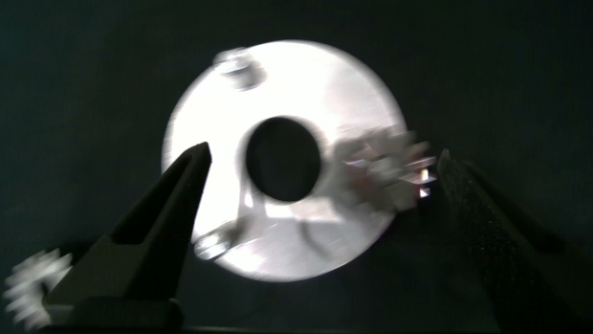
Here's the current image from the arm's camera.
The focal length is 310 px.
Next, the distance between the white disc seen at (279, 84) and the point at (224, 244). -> 9.2 cm.
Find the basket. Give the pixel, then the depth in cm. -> Can't see any basket.
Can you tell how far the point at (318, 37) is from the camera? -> 18.1 cm.
